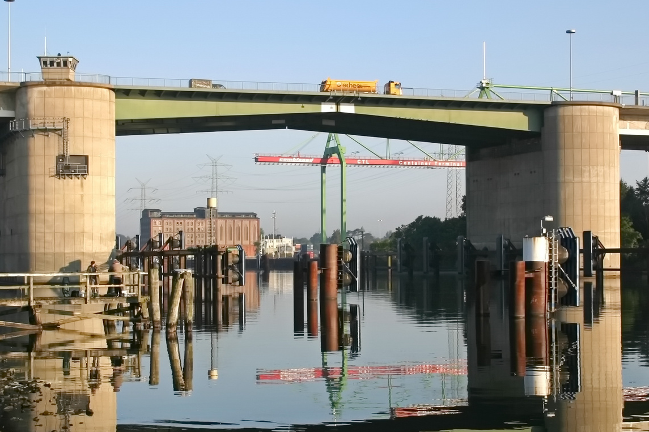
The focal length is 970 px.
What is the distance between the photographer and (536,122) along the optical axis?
7847cm

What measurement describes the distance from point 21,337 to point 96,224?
2787cm

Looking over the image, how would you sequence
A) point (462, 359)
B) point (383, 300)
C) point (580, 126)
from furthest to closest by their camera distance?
point (580, 126), point (383, 300), point (462, 359)

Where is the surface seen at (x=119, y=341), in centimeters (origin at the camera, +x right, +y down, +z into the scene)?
(-731, 448, 3456)

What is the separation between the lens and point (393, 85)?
74847 millimetres

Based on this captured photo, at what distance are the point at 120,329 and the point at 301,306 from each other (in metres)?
13.9

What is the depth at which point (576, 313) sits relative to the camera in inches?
1774

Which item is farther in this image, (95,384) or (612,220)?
(612,220)

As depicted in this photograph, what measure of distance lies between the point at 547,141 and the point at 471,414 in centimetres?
6135

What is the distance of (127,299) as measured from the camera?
3743 cm

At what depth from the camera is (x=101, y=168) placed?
213ft

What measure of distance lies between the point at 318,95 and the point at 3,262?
25.2 meters

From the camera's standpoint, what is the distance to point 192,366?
27489 millimetres

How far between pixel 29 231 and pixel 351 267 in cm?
2409

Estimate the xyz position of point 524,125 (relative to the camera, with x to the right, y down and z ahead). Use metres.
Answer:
(15.90, -7.20, 77.83)

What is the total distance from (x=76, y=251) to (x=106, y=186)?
16.3 feet

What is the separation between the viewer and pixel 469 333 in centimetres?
3694

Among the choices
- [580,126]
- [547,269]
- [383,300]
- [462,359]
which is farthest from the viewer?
[580,126]

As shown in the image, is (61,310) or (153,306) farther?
(61,310)

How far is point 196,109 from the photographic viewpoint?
69.3 meters

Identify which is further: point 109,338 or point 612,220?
point 612,220

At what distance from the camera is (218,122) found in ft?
242

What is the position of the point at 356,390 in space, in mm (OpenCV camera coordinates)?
(752, 4076, 22615)
